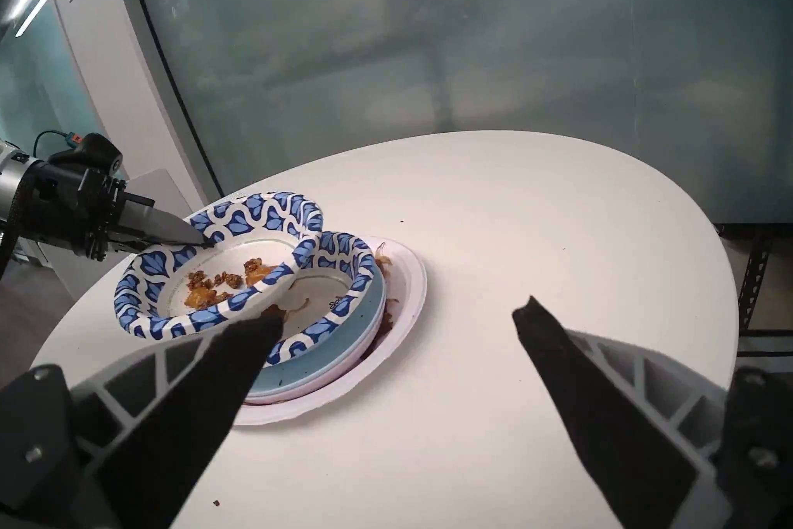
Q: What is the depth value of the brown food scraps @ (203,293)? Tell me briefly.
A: The camera is 0.328 metres from the brown food scraps @ (203,293).
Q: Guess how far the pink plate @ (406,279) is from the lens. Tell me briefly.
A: Roughly 0.373 metres from the viewpoint.
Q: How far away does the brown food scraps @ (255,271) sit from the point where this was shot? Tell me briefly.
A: About 0.345 metres.
